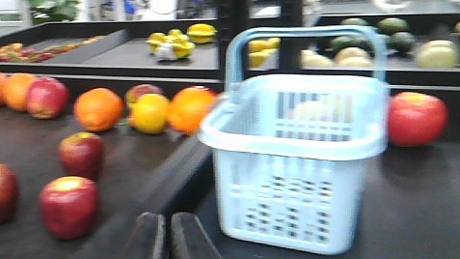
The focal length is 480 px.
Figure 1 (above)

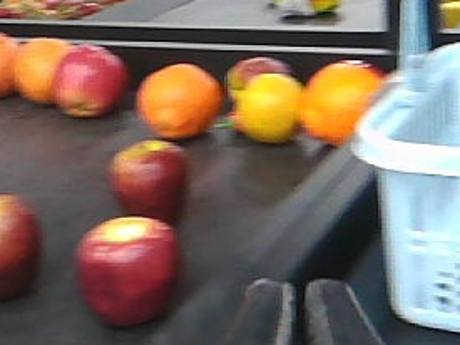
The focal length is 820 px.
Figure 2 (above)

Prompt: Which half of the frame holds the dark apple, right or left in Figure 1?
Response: left

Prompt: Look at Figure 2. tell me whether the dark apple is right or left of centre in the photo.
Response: left

